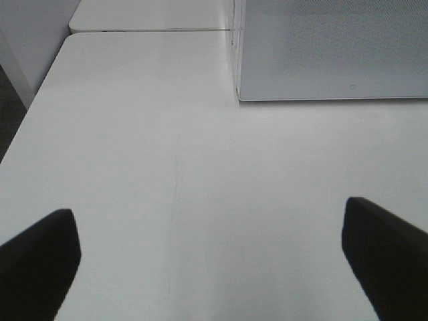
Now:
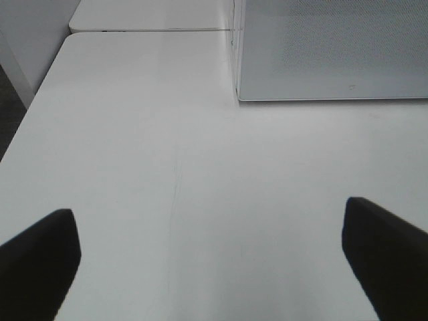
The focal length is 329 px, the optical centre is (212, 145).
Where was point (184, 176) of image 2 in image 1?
[184, 176]
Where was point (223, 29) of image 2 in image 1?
[223, 29]
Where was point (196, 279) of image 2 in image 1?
[196, 279]
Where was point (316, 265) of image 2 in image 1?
[316, 265]
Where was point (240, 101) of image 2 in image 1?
[240, 101]
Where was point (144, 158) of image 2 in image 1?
[144, 158]
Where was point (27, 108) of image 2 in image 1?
[27, 109]
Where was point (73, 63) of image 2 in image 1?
[73, 63]
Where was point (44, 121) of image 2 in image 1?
[44, 121]
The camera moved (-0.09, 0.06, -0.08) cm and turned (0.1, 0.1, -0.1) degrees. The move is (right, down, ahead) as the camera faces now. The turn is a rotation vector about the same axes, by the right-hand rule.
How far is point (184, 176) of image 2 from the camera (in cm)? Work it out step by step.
In image 1: (184, 176)
Lens distortion: small
With the camera's turn undone = (184, 176) rotated by (-0.1, -0.1, 0.1) degrees = (183, 177)
Disparity in x = 183 - 184 = -1 px, too small to triangulate
Depth by eye: about 46.2 cm
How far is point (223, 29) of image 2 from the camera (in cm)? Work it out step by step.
In image 1: (223, 29)
Lens distortion: small
With the camera's turn undone = (223, 29) rotated by (-0.1, -0.1, 0.1) degrees = (223, 30)
Disparity in y = 30 - 29 = 1 px, too small to triangulate
Depth by eye: about 74.4 cm
